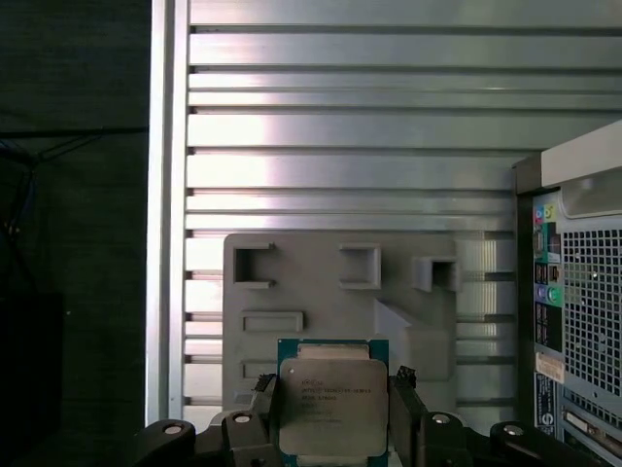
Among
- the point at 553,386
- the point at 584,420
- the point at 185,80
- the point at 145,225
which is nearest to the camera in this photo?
the point at 584,420

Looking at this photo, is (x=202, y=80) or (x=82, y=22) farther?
(x=82, y=22)

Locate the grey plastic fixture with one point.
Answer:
[341, 291]

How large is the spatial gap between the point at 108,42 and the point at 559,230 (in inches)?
54.61

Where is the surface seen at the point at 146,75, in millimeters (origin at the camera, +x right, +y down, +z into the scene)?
(-518, -517, 1209)

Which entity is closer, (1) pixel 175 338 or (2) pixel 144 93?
(1) pixel 175 338

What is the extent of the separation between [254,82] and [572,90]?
307mm

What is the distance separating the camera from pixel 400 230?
0.365 meters

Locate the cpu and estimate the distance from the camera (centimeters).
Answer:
(332, 405), 15.1 centimeters

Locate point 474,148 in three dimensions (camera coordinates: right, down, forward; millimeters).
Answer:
(158, -87, 367)

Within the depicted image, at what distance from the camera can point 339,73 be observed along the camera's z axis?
0.369 metres

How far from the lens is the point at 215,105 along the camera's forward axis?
0.370 metres

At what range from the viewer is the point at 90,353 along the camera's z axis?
118.9cm

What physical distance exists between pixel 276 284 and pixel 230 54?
0.225 m

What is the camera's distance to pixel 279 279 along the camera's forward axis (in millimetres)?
359

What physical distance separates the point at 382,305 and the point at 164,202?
8.85 inches

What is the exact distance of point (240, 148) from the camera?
369 millimetres

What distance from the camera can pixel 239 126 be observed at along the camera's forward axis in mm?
368

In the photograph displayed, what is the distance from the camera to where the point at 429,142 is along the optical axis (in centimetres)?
36.6
